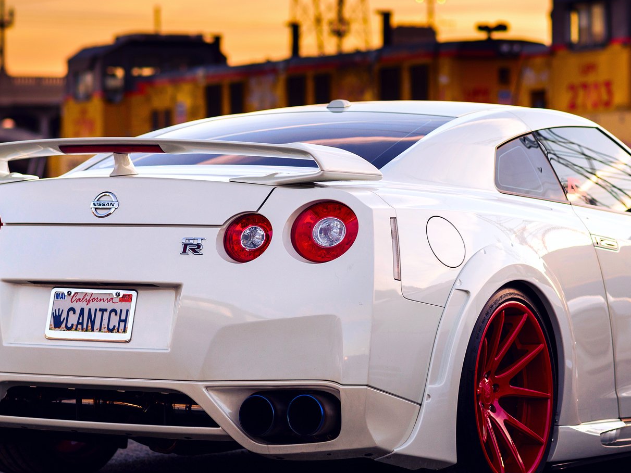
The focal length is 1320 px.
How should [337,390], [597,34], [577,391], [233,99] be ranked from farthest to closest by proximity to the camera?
[233,99] → [597,34] → [577,391] → [337,390]

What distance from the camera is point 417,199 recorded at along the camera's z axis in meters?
3.99

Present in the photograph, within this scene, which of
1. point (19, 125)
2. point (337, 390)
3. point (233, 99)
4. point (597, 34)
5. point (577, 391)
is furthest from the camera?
point (19, 125)

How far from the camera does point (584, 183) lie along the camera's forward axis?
4961 millimetres

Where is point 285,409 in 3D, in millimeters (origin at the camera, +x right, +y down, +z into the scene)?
(-86, 492, 3764)

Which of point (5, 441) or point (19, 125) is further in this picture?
point (19, 125)

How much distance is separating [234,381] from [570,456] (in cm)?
130

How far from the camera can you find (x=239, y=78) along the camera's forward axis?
85.3 feet

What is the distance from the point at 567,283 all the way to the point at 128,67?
25.9m

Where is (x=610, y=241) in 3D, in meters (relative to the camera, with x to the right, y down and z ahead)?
(1.07, 0.02, 4.77)

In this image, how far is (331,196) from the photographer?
12.5 feet

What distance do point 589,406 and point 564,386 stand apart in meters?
0.20

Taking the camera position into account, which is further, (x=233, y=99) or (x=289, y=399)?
(x=233, y=99)

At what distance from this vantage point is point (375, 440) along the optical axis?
3740 millimetres

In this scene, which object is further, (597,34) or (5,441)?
(597,34)

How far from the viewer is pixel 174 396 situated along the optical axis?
152 inches

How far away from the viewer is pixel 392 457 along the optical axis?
3.82 m

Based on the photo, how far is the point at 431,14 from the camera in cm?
7477

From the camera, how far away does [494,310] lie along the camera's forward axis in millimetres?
4072

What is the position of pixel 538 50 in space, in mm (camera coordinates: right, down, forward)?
(3459, -2882, 20384)

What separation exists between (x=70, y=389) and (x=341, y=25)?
4123 cm

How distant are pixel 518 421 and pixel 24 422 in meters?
1.55

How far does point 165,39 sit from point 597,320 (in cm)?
2576
